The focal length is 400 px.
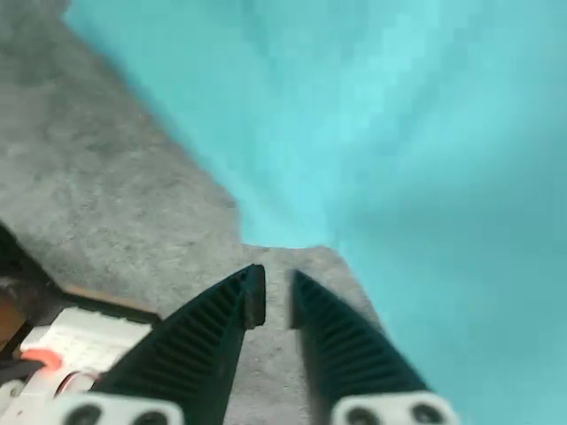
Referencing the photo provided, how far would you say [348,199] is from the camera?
0.176 metres

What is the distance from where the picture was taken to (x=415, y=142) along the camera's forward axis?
15.8cm

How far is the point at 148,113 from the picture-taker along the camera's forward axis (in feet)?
0.543

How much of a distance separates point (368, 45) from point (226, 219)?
99mm

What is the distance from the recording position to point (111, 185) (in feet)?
0.619

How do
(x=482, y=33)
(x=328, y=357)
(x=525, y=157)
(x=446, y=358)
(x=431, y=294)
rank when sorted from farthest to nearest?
(x=446, y=358)
(x=431, y=294)
(x=525, y=157)
(x=482, y=33)
(x=328, y=357)

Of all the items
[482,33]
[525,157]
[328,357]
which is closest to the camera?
[328,357]

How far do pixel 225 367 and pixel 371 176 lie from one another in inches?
3.99

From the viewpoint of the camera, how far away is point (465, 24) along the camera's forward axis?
0.435 feet

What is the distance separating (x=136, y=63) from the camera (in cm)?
15.4

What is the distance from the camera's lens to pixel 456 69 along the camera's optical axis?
0.141 meters

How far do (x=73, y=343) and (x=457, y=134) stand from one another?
23.6cm

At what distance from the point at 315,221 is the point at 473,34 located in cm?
9.6

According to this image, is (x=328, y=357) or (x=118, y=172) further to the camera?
(x=118, y=172)

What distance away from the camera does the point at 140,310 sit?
0.238m

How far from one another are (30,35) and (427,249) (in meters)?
0.186

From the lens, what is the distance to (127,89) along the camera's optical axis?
16.1 centimetres

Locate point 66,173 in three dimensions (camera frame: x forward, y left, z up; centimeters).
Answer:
(18.7, 10.6, 1.8)

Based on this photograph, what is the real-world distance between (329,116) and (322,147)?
0.044 ft

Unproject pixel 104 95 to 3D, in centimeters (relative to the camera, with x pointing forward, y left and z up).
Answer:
(16.3, 7.6, 4.8)

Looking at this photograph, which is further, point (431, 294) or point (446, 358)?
point (446, 358)

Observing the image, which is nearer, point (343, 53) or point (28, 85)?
point (343, 53)

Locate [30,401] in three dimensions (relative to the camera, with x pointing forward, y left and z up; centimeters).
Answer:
(23.2, 15.3, -11.0)
